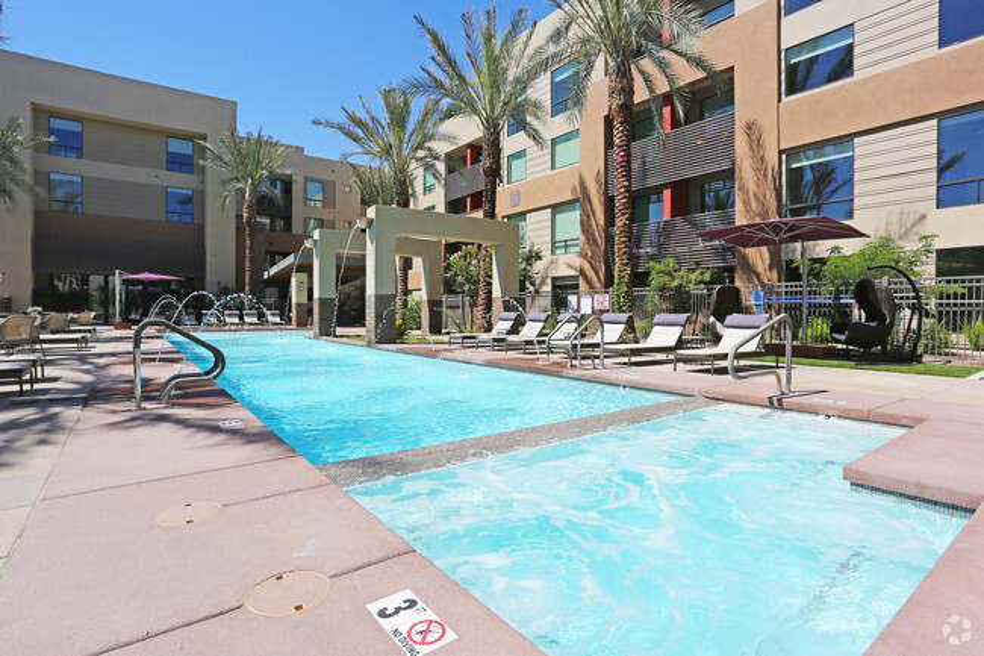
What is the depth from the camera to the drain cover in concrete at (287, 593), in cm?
205.3
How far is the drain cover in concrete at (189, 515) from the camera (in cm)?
284.2
